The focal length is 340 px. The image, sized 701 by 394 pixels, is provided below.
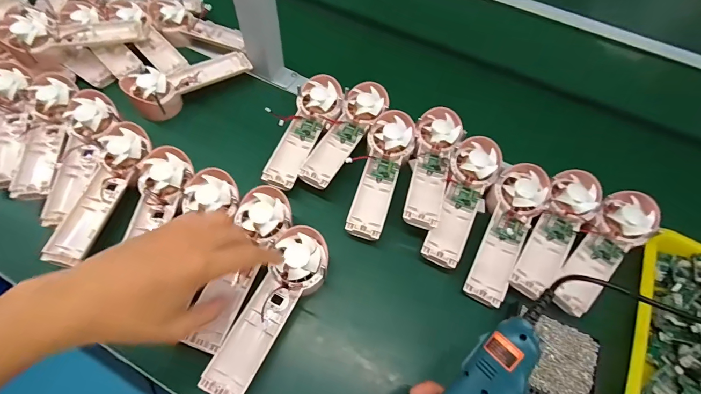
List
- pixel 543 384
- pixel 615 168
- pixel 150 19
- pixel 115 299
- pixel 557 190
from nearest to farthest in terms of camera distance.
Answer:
pixel 115 299 < pixel 543 384 < pixel 557 190 < pixel 150 19 < pixel 615 168

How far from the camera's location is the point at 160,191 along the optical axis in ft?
1.305

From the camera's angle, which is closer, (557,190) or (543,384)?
(543,384)

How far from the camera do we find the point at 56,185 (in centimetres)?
41.2

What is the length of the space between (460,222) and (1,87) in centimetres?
61.6

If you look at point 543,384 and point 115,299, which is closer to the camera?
point 115,299

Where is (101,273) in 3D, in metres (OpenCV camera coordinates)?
(-0.186, 0.057, 0.255)

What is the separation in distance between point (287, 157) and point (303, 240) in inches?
5.30

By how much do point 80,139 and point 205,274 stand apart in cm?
32.3

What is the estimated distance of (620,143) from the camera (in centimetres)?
88.7

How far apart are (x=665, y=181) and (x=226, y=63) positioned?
3.202 feet

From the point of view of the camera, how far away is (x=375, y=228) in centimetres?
40.1

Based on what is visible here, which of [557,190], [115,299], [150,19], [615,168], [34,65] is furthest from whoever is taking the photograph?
[615,168]

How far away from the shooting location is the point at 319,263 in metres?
0.361

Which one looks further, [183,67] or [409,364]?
[183,67]

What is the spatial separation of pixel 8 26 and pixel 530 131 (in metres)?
1.205

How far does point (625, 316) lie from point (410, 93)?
0.884m

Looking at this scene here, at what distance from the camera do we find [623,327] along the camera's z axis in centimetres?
35.9

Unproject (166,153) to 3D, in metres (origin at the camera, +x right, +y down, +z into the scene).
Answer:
(-0.217, -0.051, 0.402)

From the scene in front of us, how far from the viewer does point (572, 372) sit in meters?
0.338

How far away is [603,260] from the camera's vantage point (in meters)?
0.395

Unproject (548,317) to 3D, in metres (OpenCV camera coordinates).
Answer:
(0.212, 0.129, 0.365)

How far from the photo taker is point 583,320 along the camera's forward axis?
0.363 meters
